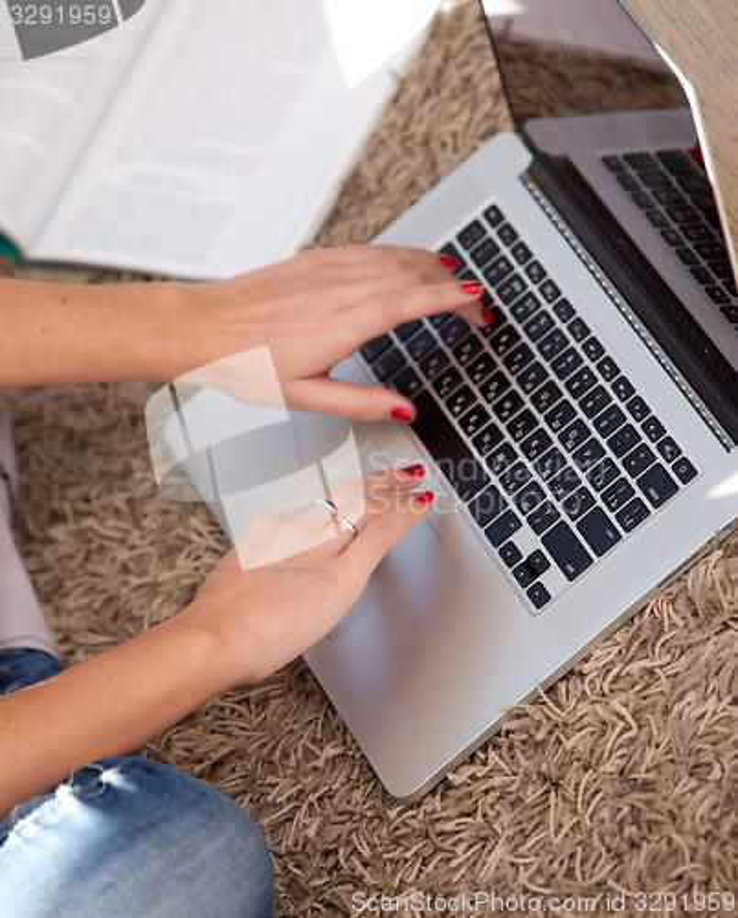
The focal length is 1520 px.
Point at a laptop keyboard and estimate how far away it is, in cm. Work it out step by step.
Location: (529, 417)
Edges: (445, 245), (599, 557)
Size in pixels = sqrt((599 - 445)^2 + (557 - 245)^2) = 348 px
Real size: about 21.0 cm
Depth = focal length * real size / size in pixels = 1520 * 21.0 / 348 = 91.7 cm
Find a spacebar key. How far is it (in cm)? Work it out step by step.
Location: (448, 448)
Edges: (417, 397), (476, 492)
Size in pixels = sqrt((476 - 417)^2 + (492 - 397)^2) = 112 px
Real size: about 6.9 cm
Depth = focal length * real size / size in pixels = 1520 * 6.9 / 112 = 93.6 cm
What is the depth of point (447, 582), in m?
0.913
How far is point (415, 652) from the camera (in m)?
0.907
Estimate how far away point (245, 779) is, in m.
0.960
